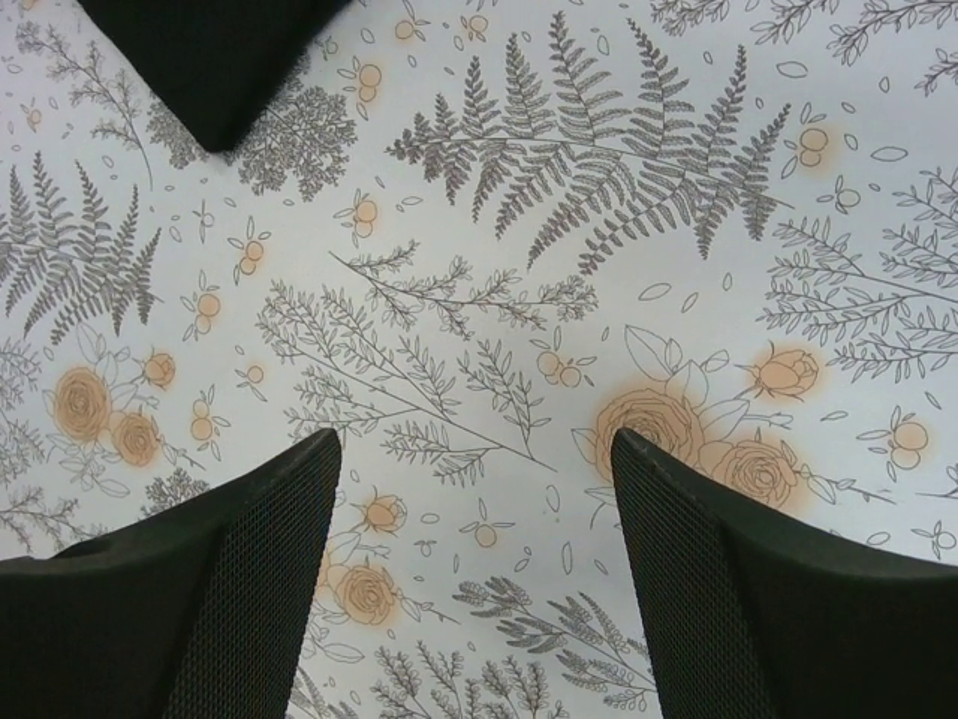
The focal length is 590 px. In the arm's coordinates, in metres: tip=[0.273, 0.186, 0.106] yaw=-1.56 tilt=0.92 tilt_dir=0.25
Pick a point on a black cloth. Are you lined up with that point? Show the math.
Black cloth: pixel (214, 59)
Going straight down, the gripper lands at: (545, 417)
Offset right in the picture ~ -0.155 m
Offset up in the picture ~ 0.165 m
Picture right, in the arm's axes = (cos(yaw), sin(yaw)) = (cos(-1.56), sin(-1.56)) = (0.011, -1.000)
Picture up, in the arm's axes = (-sin(yaw), cos(yaw)) = (1.000, 0.011)
Move = offset right * picture right + offset up * picture up = -0.155 * (0.011, -1.000) + 0.165 * (1.000, 0.011) = (0.163, 0.157) m
New position = tip + move = (0.273, 0.186) + (0.163, 0.157) = (0.436, 0.343) m
Length of the move = sqrt(0.163**2 + 0.157**2) = 0.226 m
Lined up (within 0.02 m)? 0.226 >= 0.02, so no
